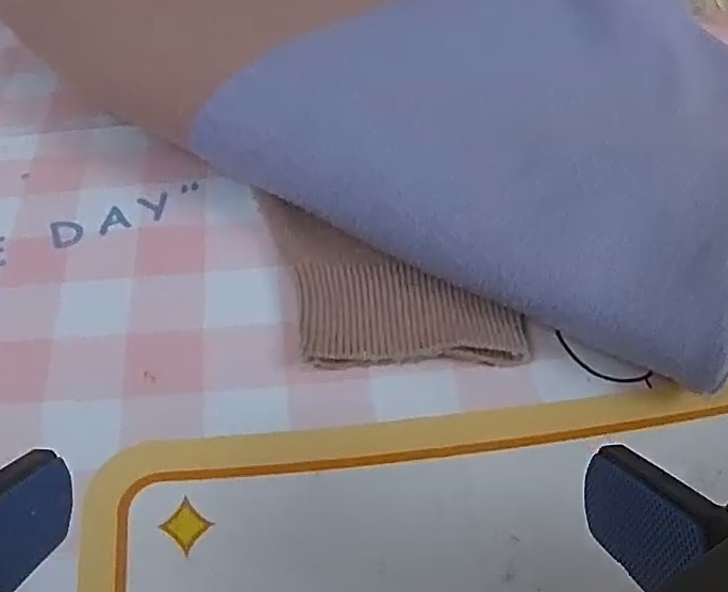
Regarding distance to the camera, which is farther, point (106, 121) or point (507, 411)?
point (106, 121)

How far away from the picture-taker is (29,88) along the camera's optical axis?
0.359 metres

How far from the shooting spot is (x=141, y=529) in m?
0.209

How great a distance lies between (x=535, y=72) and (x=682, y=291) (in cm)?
11.5

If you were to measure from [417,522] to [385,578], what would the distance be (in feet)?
0.065

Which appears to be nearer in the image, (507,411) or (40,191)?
(507,411)

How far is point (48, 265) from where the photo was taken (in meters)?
0.277

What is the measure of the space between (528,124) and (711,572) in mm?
227

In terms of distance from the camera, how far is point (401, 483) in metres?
0.223

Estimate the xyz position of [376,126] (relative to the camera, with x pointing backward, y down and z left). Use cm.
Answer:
(-27.1, -5.9, -0.4)

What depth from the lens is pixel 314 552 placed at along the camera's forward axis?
207 millimetres

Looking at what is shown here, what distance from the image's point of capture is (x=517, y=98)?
0.292m

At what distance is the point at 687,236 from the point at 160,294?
18.1cm

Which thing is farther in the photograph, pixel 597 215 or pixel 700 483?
pixel 597 215

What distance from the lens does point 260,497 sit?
8.58 inches

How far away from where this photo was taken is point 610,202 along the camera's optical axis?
263 millimetres

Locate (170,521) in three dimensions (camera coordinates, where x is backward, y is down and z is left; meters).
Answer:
(-0.212, 0.063, 0.053)

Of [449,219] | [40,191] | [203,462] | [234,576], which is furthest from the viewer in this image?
[40,191]

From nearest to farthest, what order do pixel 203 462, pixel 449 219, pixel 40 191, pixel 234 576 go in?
1. pixel 234 576
2. pixel 203 462
3. pixel 449 219
4. pixel 40 191

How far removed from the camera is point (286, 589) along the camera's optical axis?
0.198 meters

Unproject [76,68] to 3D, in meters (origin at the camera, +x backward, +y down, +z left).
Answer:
(-0.301, -0.093, 0.118)

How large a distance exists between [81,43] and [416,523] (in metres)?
0.228
